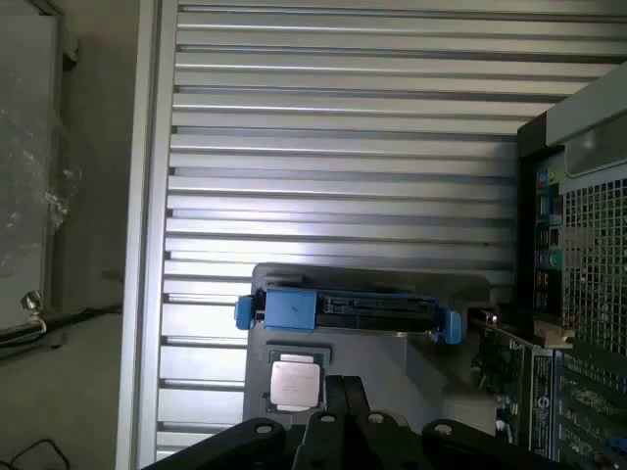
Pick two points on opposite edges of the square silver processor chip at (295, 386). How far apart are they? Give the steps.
True span ≈ 3.8 cm
Edge pixels: (295, 362), (295, 406)
Apparent span = 406 − 362 = 44 px
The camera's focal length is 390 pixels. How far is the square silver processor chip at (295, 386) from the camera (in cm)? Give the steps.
Distance = focal length × true span / apparent span = 390 × 3.8 / 44 = 33.7 cm
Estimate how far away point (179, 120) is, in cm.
36.8
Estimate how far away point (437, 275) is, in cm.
34.9
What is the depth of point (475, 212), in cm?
35.5
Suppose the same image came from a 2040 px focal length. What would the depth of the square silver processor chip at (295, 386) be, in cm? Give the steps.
Distance = focal length × true span / apparent span = 2040 × 3.8 / 44 = 176.2 cm
